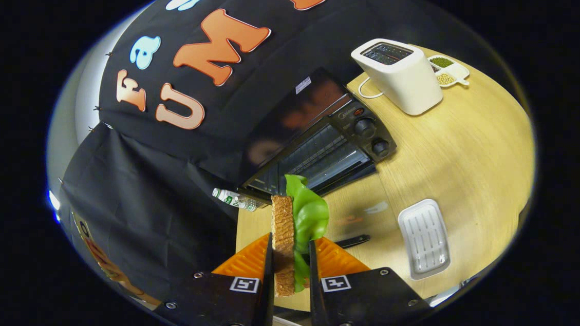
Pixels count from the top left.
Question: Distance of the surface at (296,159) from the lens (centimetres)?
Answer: 52.1 centimetres

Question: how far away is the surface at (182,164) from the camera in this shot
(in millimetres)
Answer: 1000 millimetres

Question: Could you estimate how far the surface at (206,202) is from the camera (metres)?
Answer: 0.977 metres

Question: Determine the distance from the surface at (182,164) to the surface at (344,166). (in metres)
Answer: 1.073 metres

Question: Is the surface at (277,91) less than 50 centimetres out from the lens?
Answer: No

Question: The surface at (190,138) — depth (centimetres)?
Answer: 86.8 centimetres

